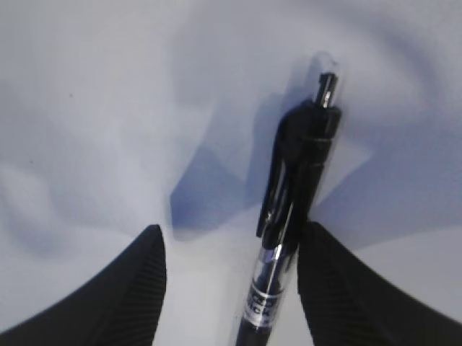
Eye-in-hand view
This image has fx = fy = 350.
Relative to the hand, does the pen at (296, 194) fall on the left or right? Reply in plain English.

To grasp the pen at (296, 194), the jaws have to slide right.

